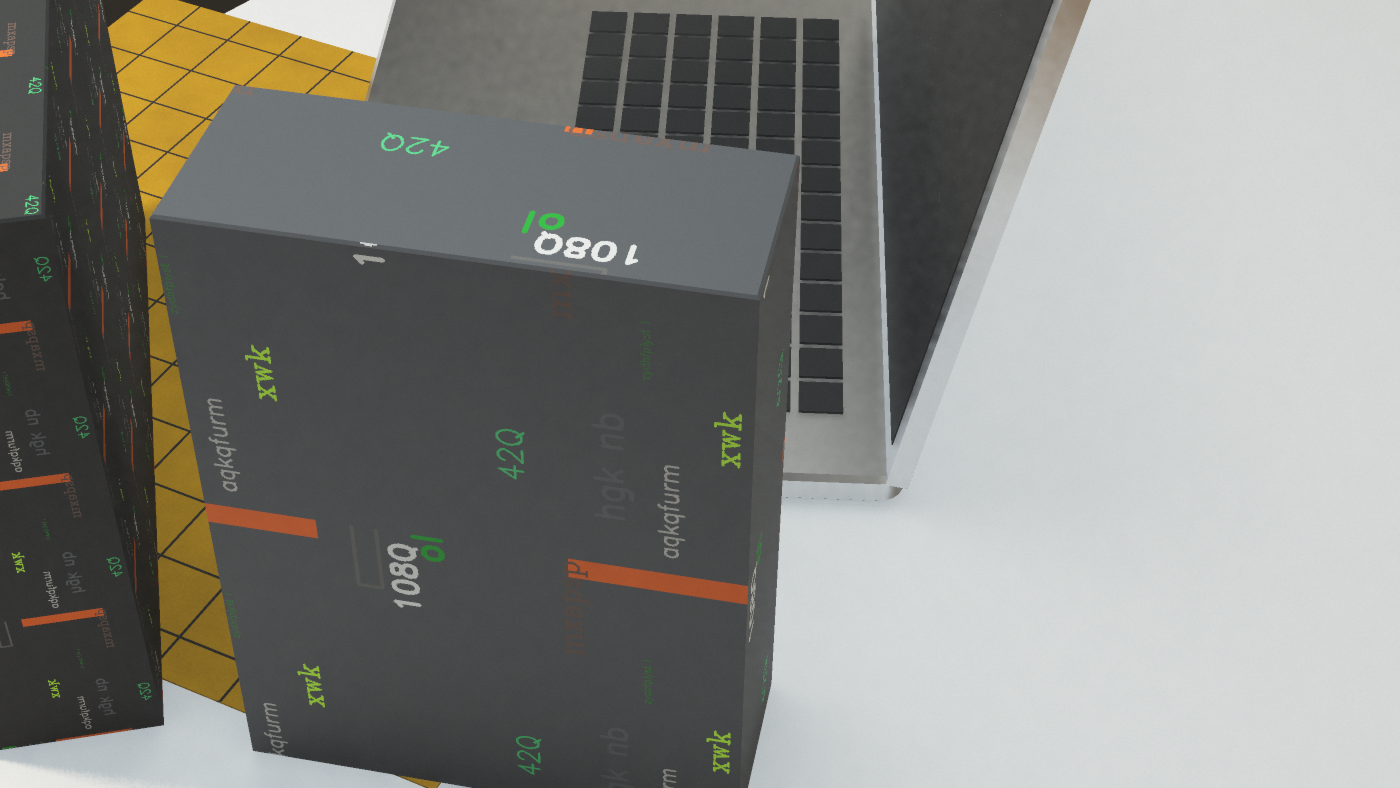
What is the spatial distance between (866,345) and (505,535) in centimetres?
25.3

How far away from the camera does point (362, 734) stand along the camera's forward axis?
65.4cm

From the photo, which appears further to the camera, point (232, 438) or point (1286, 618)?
point (1286, 618)

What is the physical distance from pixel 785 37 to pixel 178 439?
1.109ft

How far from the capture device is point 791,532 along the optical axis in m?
0.75

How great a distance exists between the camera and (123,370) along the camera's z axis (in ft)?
2.29

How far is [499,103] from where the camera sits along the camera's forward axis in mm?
918

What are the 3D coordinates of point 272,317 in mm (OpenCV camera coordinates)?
(-108, -19, 548)

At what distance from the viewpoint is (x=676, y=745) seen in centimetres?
62.9

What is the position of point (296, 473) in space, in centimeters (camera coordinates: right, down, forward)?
(-10.9, 2.1, 58.4)

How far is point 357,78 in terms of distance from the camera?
0.95 meters

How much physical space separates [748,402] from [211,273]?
0.14 metres

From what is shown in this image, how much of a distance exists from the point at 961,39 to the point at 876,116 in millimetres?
158

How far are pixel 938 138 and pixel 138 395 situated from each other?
0.959 feet

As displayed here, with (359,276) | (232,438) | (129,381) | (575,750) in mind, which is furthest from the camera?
(129,381)

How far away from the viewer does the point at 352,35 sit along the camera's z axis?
0.98 meters

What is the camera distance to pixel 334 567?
60.6 cm

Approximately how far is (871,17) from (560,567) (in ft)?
1.50

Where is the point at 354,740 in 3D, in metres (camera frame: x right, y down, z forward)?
(-0.105, 0.105, 0.657)

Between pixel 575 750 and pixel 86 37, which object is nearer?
pixel 575 750

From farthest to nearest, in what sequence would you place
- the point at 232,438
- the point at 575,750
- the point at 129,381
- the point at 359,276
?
the point at 129,381 → the point at 575,750 → the point at 232,438 → the point at 359,276

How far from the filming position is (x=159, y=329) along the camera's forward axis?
823 mm
